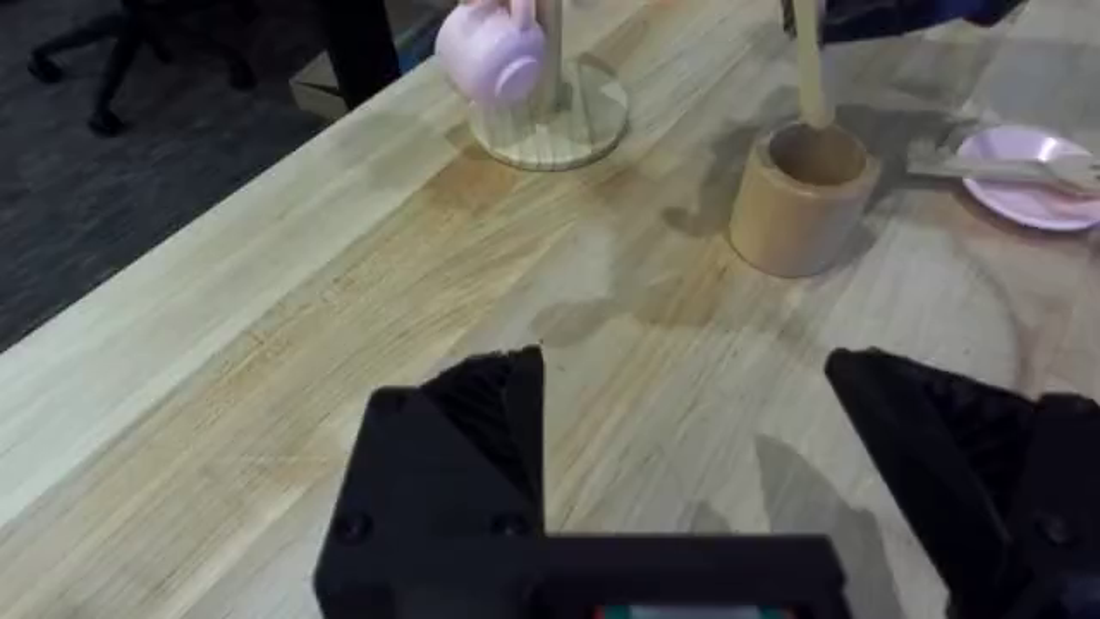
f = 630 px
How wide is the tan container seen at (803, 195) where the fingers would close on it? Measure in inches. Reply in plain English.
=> The tan container seen at (803, 195) measures 2.3 in across.
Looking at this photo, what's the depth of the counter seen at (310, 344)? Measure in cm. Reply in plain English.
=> The range from the camera to the counter seen at (310, 344) is 30.8 cm.
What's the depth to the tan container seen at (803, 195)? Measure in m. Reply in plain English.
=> From the viewpoint of this photo, the tan container seen at (803, 195) is 0.278 m away.
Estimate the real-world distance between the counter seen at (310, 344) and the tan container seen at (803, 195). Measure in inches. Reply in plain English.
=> The direct distance between the counter seen at (310, 344) and the tan container seen at (803, 195) works out to 9.5 in.
